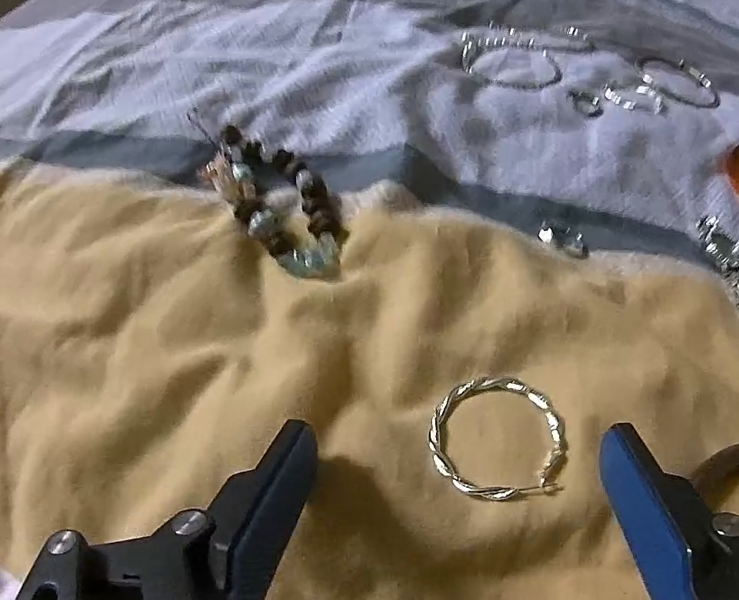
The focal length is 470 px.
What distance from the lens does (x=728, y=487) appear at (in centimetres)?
10.7

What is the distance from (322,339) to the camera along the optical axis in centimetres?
15.1

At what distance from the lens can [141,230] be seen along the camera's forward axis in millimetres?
179

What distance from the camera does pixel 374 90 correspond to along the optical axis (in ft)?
0.73

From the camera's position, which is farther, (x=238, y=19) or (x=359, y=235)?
(x=238, y=19)

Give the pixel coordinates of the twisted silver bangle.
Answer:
(497, 439)

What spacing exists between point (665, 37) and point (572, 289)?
1.114ft

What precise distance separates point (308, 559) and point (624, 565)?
0.09 metres

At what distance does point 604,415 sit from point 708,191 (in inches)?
6.25

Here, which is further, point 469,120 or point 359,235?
point 469,120

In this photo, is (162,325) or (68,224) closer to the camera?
(162,325)

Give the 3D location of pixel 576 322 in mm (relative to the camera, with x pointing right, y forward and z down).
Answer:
(68, 146, 8)

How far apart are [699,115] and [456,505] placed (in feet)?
0.94

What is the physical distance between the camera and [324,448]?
0.427 feet

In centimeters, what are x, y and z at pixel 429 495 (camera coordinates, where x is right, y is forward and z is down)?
(1.5, 12.2, 5.4)

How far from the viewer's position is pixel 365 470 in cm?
12.6

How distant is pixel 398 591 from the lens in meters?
0.11

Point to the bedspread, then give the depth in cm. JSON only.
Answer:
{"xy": [103, 334], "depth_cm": 15.6}

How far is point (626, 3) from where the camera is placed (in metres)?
0.36
